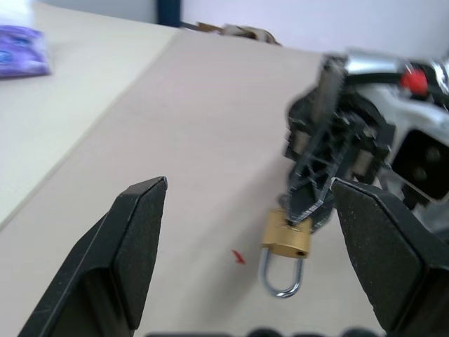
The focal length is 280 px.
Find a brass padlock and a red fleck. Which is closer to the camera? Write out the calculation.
Brass padlock: at (289, 241), depth ≈ 13.5 cm
Red fleck: at (239, 259), depth ≈ 24.6 cm
Comparison: 13.5 < 24.6
Answer: brass padlock
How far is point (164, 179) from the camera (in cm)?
10.4
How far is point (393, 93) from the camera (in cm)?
17.5
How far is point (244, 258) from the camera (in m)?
0.25
